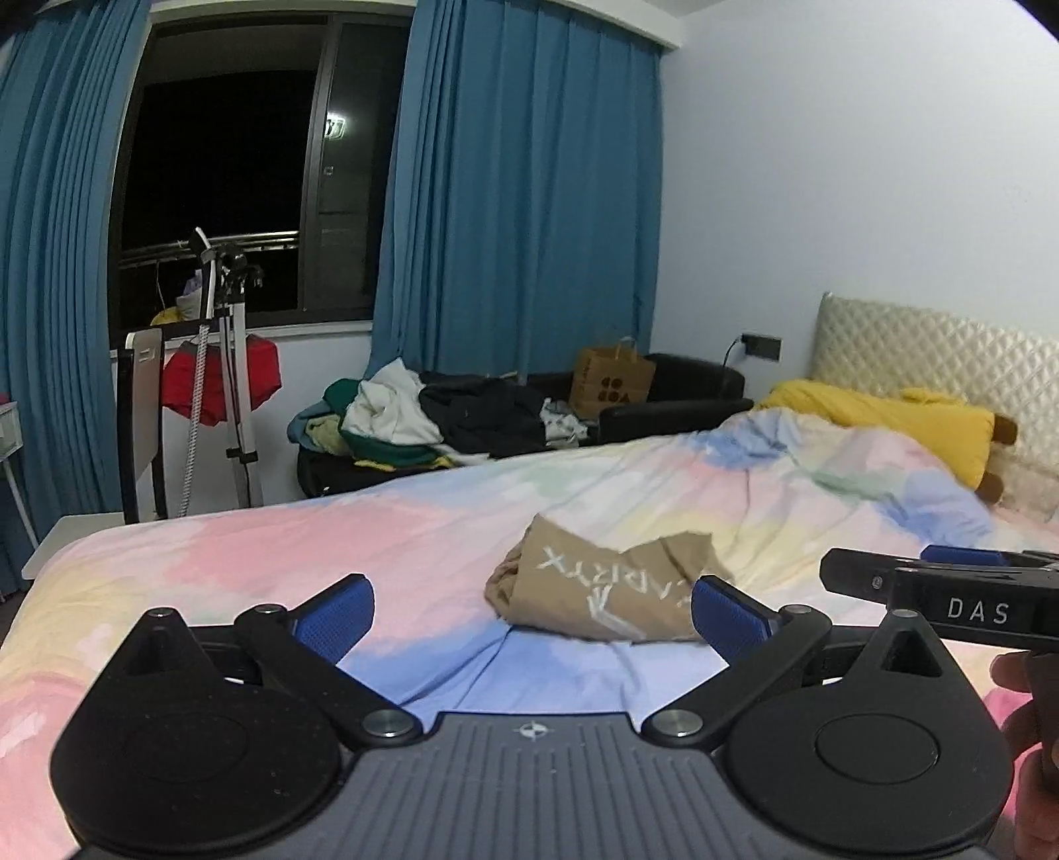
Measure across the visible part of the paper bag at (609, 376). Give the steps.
Real size ≈ 35.0 cm
Edge pixels: (570, 391), (650, 361)
Size in pixels = √((650 − 570)² + (391 − 361)²) = 85 px
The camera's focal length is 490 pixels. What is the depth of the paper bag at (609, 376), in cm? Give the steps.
Distance from the camera = focal length × real size / size in pixels = 490 × 35.0 / 85 = 201.8 cm
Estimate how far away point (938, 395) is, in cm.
104.1
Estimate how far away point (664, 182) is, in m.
1.933
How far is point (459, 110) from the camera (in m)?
1.510
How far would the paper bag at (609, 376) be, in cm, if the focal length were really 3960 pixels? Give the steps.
Distance from the camera = focal length × real size / size in pixels = 3960 × 35.0 / 85 = 1630.6 cm
